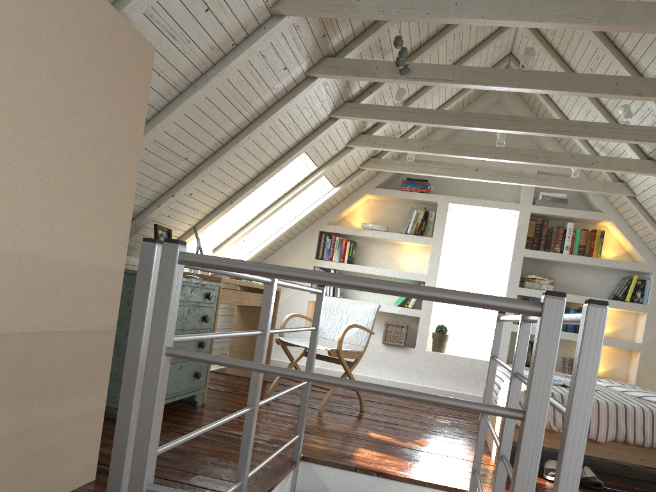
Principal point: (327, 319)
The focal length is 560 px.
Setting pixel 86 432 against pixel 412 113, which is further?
pixel 412 113

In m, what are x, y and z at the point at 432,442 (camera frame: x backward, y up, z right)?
(-3.44, -0.75, 0.63)

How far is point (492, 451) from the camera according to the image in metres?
3.28

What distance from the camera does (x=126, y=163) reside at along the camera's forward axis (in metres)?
1.90

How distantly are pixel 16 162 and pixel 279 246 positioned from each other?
3827mm

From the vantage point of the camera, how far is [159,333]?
3.27ft

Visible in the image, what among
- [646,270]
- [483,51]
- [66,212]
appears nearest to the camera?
[66,212]

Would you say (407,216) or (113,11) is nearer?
(113,11)

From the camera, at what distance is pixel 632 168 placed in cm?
364

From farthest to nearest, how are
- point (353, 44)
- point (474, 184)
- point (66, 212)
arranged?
point (474, 184), point (353, 44), point (66, 212)

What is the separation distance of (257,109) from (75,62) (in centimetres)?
137

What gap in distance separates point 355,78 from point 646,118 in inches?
72.9

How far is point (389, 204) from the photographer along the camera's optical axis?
17.4 ft

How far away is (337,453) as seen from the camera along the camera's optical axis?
9.39 ft

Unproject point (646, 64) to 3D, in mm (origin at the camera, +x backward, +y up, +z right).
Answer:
(-3022, 1367, 1706)

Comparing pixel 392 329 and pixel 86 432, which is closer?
pixel 86 432

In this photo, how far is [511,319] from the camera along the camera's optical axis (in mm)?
1960

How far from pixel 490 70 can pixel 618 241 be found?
2.88 metres

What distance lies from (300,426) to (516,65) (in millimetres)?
3461

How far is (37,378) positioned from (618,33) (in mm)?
3288

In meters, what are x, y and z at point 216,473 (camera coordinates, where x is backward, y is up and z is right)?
(-2.27, -0.62, -0.45)

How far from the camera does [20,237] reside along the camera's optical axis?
1.49m

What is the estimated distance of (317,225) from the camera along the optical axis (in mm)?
5221
